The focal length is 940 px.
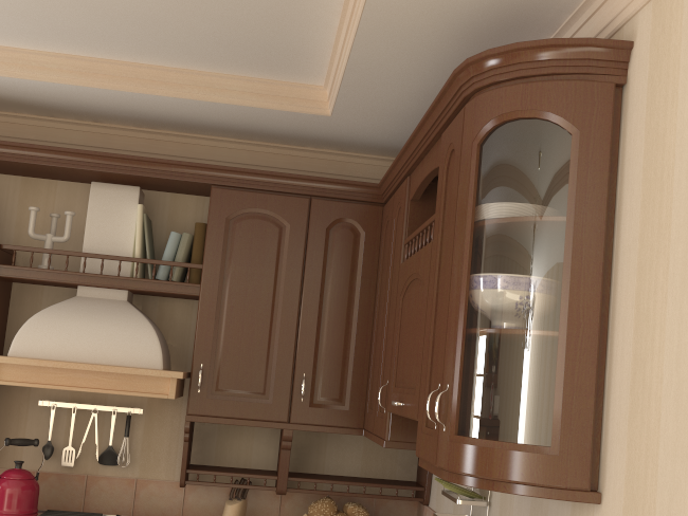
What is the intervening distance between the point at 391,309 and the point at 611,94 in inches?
56.9

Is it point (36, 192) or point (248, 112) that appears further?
point (36, 192)

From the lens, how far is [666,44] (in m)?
1.91

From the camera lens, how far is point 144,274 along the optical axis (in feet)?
13.1

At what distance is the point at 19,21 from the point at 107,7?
15.8 inches

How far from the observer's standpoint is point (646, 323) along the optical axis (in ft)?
6.08

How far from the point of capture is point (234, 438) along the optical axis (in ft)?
13.1

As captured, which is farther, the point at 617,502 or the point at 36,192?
the point at 36,192

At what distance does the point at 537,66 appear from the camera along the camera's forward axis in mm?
2153

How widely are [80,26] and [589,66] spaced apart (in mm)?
1833

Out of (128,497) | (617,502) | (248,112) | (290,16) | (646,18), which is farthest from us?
(128,497)

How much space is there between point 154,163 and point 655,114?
91.4 inches

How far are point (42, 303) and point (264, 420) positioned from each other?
1.08m

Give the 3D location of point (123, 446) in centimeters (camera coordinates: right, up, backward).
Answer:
(-92, -79, -392)

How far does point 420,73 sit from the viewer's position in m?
3.01

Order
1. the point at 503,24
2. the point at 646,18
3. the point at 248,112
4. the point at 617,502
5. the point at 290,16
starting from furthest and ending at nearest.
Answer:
the point at 248,112 → the point at 290,16 → the point at 503,24 → the point at 646,18 → the point at 617,502

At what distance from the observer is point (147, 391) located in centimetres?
358

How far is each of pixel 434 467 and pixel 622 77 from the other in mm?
1041

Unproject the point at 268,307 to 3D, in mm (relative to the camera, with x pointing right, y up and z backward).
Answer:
(-303, -198, -3776)

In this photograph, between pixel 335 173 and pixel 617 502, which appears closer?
pixel 617 502

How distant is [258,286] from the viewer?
378 cm

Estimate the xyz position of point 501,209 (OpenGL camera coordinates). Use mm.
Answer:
(365, 112, -2170)

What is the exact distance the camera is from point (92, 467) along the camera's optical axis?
393 centimetres
